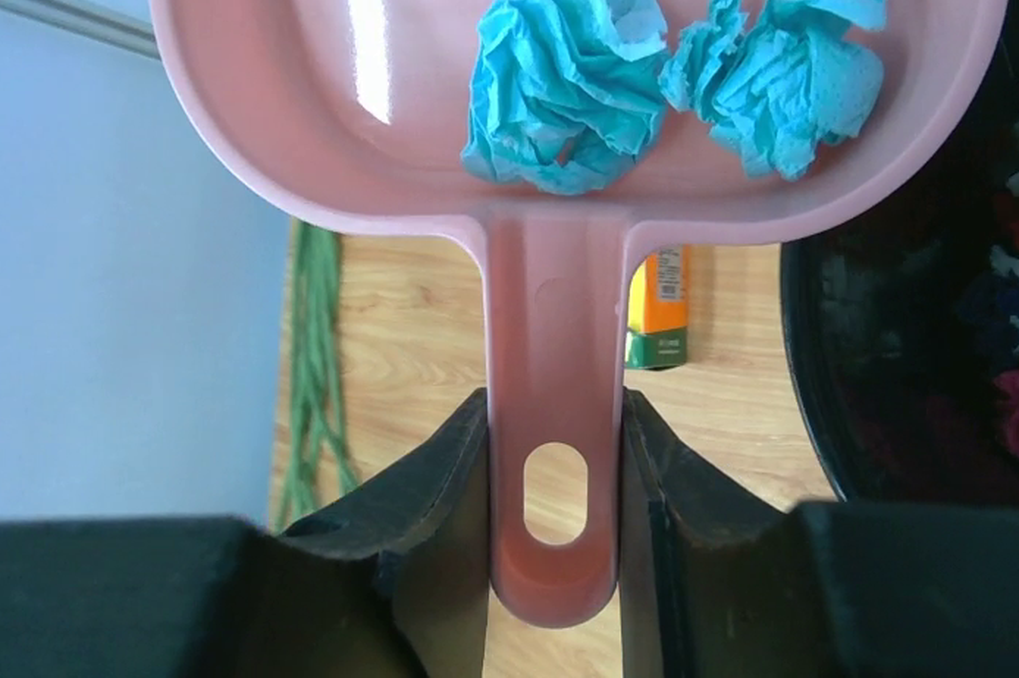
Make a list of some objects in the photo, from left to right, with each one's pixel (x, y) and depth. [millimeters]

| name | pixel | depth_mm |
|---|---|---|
| green string bundle | [317, 410] | 778 |
| orange and green box | [658, 305] | 452 |

